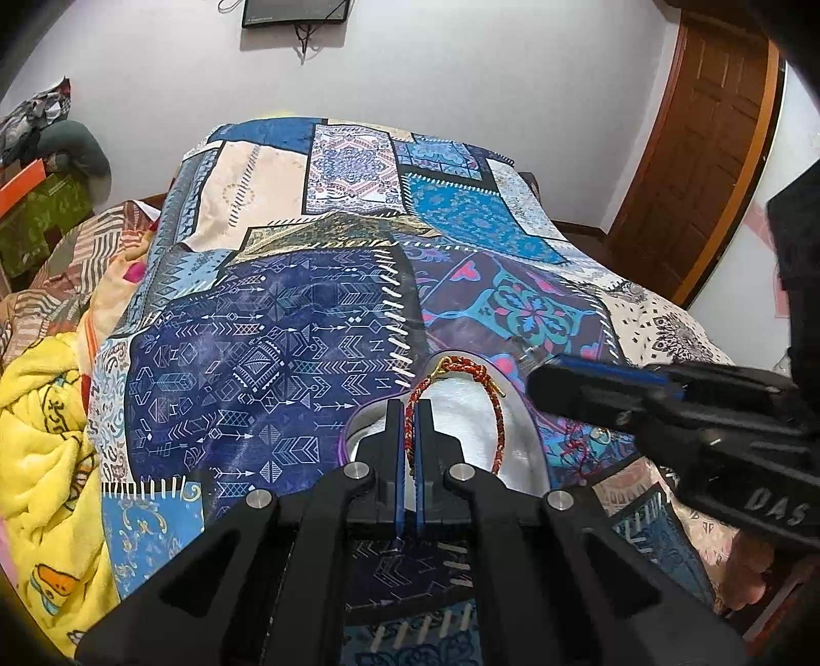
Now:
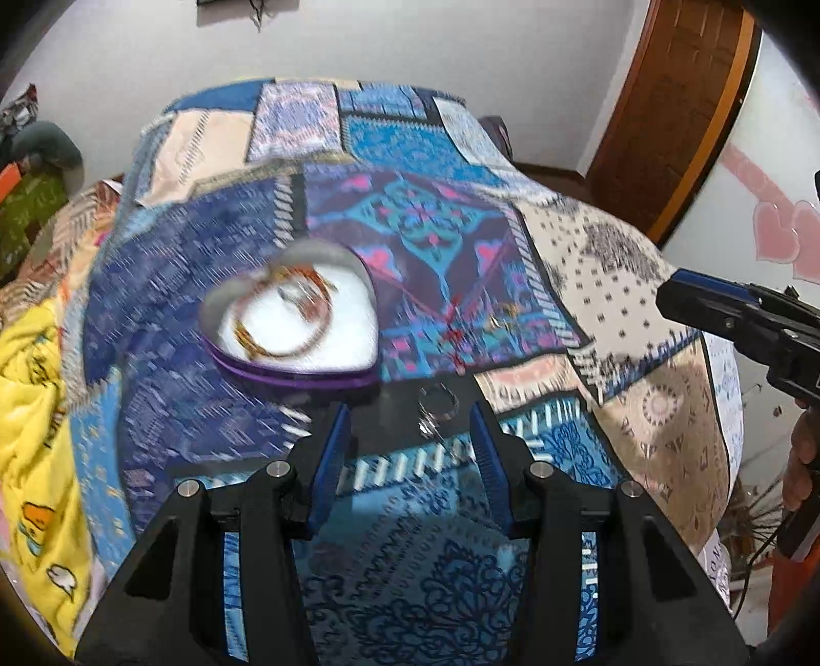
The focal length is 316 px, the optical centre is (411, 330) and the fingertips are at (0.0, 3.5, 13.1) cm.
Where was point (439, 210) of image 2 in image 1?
[545, 308]
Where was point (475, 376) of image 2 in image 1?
[593, 486]
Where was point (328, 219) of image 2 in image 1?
[446, 316]
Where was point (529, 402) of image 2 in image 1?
[632, 503]
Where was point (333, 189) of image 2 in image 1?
[442, 276]
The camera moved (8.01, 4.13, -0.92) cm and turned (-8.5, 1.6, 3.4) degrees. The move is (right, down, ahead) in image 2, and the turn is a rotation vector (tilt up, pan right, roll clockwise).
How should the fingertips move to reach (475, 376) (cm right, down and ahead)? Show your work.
Match in image 1: (593, 486)
Lens distortion: too large to triangulate
Depth ≈ 18.7 cm
Right of the camera = (x − centre x) × depth / focal length = (475 − 411) × 18.7 / 316 = 3.8 cm
Down from the camera = (y − centre y) × depth / focal length = (376 − 330) × 18.7 / 316 = 2.7 cm
From the fingertips = (right, down, depth) − fingertips = (3.8, 2.7, 18.7) − (0.0, 3.5, 13.1) = (3.8, -0.8, 5.6) cm
Between the fingers? no
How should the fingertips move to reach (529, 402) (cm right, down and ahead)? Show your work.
Match in image 1: (632, 503)
Lens distortion: too large to triangulate
Depth ≈ 18.0 cm
Right of the camera ≈ 7.2 cm
Down from the camera ≈ 4.4 cm
From the fingertips = (right, down, depth) − fingertips = (7.2, 4.4, 18.0) − (0.0, 3.5, 13.1) = (7.2, 0.9, 4.9) cm
Between the fingers? no
